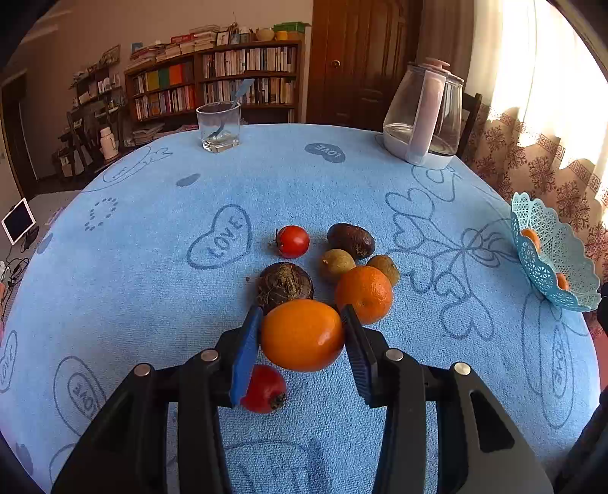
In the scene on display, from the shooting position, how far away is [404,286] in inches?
7.07

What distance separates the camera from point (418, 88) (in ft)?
0.968

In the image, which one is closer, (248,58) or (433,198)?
(433,198)

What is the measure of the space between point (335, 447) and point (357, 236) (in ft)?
0.485

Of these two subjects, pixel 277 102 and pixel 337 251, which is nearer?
pixel 337 251

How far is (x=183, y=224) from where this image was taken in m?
0.214

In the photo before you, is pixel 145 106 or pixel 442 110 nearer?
pixel 442 110

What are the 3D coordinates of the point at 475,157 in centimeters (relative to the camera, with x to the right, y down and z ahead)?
(85.0, -45.2, 84.2)

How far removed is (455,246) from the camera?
0.707 feet

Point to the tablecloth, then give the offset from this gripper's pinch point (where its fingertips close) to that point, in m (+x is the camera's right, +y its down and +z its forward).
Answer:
(341, 189), offset (0.048, -0.107, 0.139)

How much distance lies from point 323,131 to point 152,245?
1.233 feet

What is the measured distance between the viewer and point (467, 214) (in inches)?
10.31

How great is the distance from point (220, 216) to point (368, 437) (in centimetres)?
22.4

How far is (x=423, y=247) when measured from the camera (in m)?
0.212

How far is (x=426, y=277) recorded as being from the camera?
0.611 feet

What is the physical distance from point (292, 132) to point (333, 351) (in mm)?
415

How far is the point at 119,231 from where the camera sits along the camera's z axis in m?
0.197

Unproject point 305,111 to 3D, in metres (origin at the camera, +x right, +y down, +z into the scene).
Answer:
(0.029, -1.140, 1.682)
